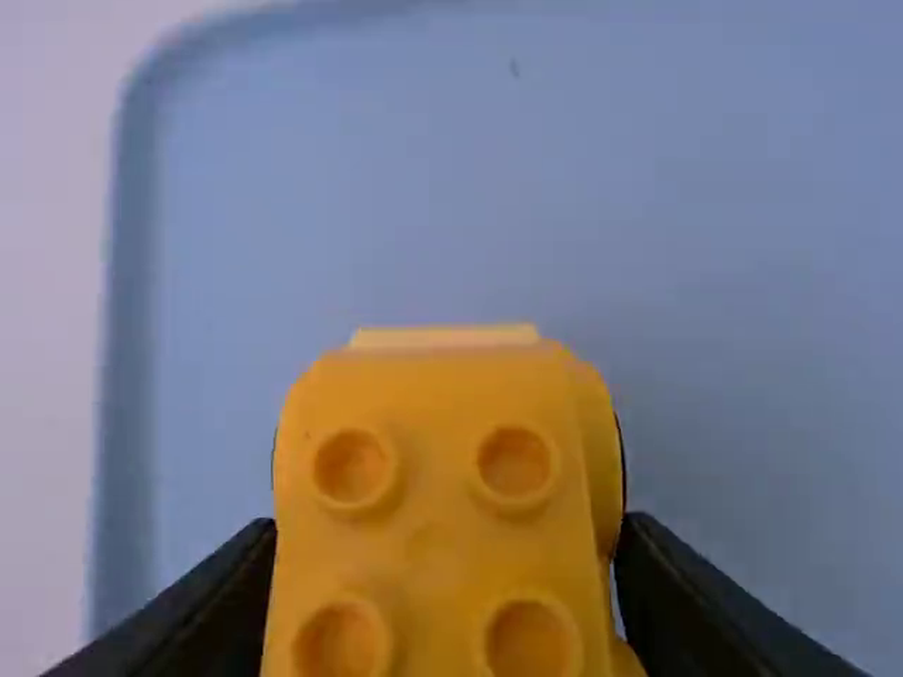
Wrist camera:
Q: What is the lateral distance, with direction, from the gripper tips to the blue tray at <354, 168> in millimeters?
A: Left: 31 mm
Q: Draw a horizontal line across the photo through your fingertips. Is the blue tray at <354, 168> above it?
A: Yes
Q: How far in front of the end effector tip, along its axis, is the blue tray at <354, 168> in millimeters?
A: Approx. 101 mm
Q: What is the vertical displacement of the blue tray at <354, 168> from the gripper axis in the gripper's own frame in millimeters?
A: Up: 48 mm
